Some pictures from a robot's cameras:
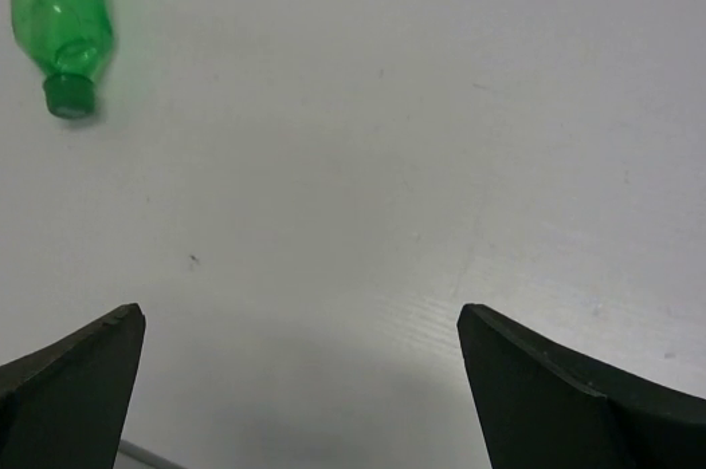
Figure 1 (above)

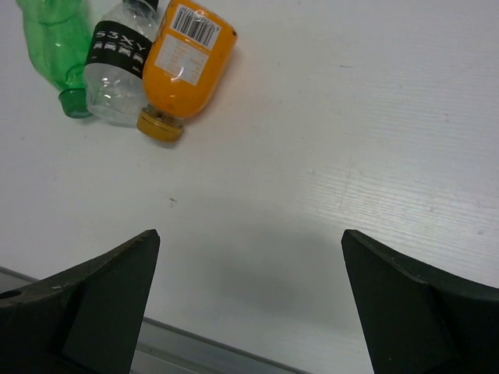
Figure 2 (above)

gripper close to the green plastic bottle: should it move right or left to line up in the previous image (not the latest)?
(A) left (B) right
(A)
